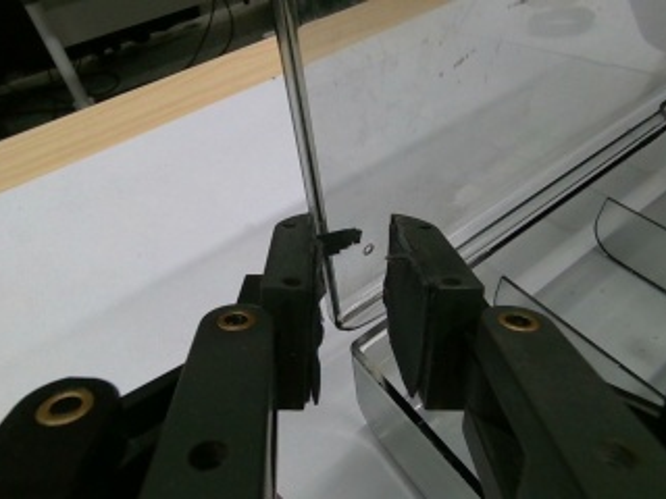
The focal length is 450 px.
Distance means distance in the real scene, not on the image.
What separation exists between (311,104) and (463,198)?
67mm

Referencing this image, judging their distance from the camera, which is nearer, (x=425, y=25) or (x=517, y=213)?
(x=425, y=25)

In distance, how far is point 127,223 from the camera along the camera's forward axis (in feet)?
0.71

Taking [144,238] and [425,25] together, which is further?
[144,238]

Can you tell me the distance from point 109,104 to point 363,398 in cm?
30.9

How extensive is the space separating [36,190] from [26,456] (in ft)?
0.76

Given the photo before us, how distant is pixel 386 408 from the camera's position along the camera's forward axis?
114mm

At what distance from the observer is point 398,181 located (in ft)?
0.35

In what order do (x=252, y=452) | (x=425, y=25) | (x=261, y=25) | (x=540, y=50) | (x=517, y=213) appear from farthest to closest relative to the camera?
(x=261, y=25)
(x=517, y=213)
(x=540, y=50)
(x=425, y=25)
(x=252, y=452)

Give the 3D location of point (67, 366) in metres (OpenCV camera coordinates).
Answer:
(-0.100, 0.044, 0.167)

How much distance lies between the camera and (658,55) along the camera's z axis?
0.17m

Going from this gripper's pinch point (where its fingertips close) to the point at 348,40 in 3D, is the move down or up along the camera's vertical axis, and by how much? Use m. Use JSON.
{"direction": "up", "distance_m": 0.039}

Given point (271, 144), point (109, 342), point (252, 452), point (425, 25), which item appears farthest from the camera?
point (271, 144)

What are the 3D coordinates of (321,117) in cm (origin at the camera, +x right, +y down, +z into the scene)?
(-0.2, -2.5, 8.4)

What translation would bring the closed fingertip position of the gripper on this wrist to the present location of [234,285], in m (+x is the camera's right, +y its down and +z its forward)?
(-0.049, 0.013, 0.076)

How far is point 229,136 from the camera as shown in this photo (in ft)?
0.84

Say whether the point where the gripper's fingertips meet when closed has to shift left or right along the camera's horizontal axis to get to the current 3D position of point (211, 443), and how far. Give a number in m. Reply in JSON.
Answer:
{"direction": "left", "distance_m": 0.021}

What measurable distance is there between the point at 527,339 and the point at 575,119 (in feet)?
0.38

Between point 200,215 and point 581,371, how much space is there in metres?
0.18

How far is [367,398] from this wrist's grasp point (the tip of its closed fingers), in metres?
0.04

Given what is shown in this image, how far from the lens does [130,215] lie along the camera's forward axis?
0.719 ft

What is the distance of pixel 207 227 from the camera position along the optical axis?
0.21 m

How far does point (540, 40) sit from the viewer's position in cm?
11.5

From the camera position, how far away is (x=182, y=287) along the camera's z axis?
18.8 cm

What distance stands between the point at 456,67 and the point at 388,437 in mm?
100

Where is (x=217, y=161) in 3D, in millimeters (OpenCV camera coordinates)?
(-63, -48, 243)

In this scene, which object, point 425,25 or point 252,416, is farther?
point 425,25
